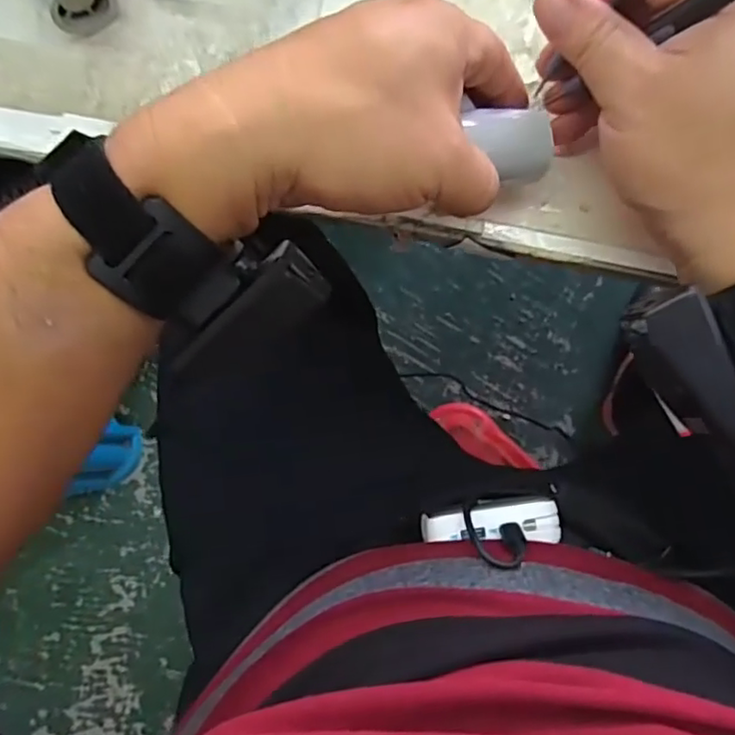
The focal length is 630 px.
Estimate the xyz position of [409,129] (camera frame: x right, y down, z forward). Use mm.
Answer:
(16, -82, 217)

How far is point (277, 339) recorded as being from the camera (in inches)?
19.36

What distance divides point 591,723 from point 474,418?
2.568 feet

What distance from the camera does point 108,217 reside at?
213 mm

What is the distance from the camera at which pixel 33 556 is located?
114.4 cm

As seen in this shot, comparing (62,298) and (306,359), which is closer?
(62,298)

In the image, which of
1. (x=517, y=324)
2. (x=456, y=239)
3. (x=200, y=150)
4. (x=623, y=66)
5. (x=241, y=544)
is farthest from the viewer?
(x=517, y=324)

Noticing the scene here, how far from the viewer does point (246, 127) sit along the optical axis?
0.211 meters

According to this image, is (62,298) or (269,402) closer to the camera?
(62,298)

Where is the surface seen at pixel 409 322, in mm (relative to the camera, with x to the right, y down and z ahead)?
(78, -76, 1070)

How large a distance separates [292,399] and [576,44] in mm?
321

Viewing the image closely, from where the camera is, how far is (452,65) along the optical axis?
0.751 feet

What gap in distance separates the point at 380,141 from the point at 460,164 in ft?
0.104

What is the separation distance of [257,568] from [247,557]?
0.035 ft

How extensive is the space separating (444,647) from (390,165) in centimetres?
19.8

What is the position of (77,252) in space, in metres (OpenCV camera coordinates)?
(-0.091, -0.037, 0.214)

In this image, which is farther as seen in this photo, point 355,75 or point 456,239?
point 456,239

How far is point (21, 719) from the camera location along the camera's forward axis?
3.693ft

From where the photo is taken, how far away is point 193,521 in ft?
1.495

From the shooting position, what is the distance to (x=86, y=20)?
353 millimetres

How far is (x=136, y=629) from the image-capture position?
1117 millimetres

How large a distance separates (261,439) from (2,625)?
96.1cm

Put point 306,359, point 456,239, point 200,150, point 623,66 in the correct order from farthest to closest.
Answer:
point 306,359 → point 456,239 → point 623,66 → point 200,150
